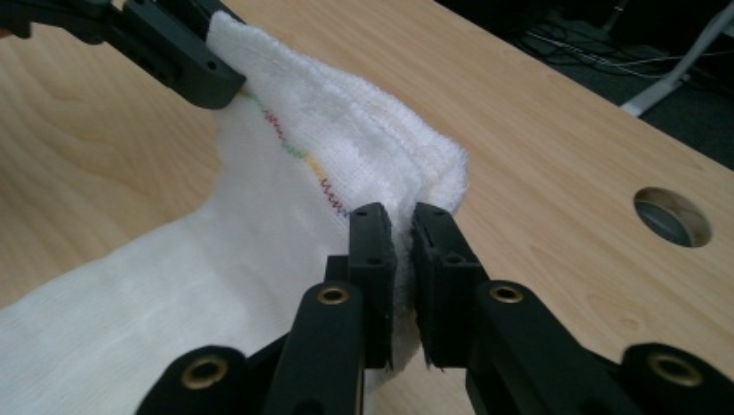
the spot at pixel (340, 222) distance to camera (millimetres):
100
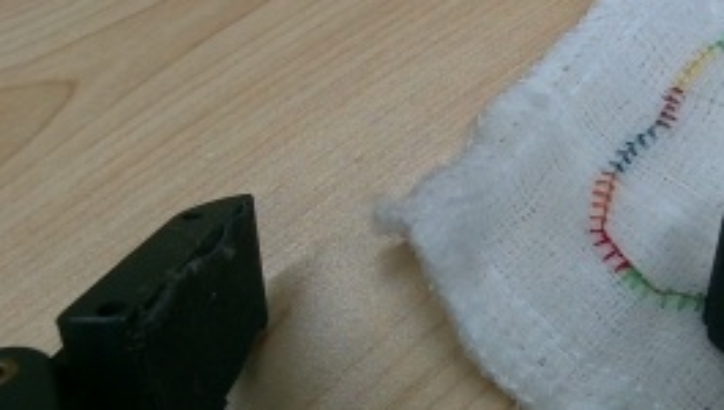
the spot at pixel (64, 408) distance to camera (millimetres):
62
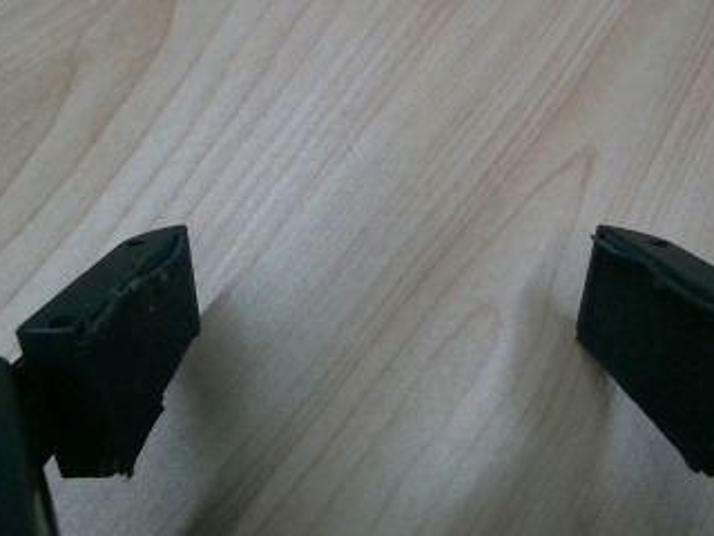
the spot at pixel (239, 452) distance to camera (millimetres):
91
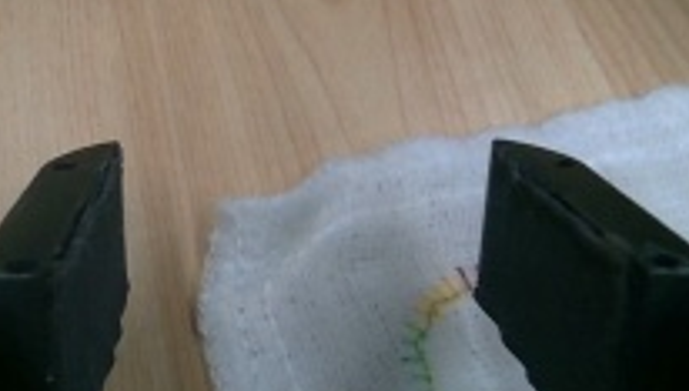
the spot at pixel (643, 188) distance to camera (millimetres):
139
